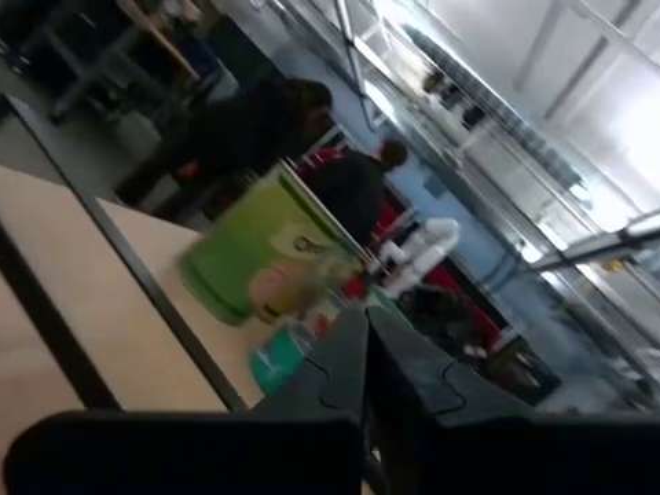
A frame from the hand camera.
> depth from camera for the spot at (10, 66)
3.354 m.
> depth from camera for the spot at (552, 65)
3.447 m.
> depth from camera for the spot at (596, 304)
4.370 m.
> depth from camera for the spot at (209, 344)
0.250 m.
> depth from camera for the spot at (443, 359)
0.076 m.
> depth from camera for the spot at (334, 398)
0.061 m.
